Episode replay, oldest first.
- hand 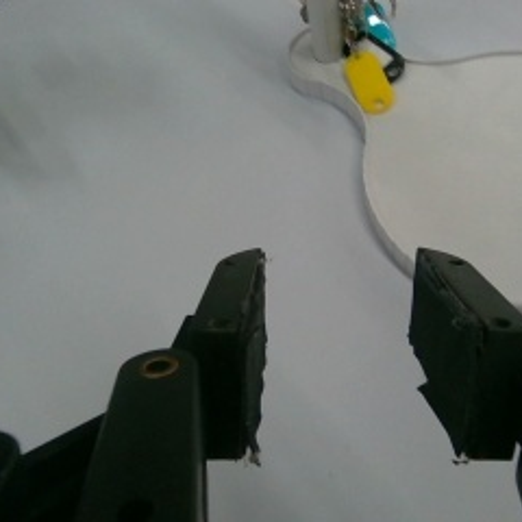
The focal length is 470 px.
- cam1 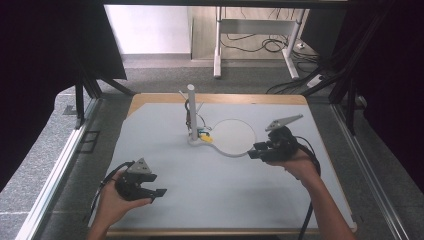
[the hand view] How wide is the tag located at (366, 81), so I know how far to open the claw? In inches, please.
0.9 inches
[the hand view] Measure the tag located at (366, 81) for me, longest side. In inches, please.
1.6 inches
